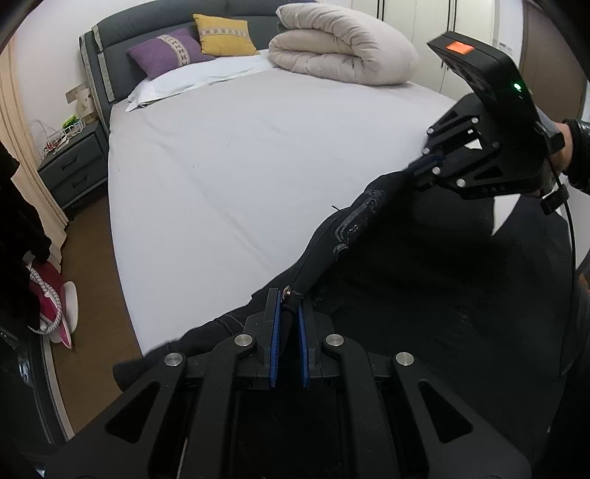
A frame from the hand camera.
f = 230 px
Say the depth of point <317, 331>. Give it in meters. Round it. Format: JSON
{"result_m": 0.09}
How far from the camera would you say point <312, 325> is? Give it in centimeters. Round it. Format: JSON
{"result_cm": 9}
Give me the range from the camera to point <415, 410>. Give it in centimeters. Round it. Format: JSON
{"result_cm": 4}
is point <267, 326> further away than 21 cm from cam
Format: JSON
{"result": false}
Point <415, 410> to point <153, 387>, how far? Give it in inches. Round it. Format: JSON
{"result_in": 3}
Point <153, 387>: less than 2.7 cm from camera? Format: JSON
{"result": false}
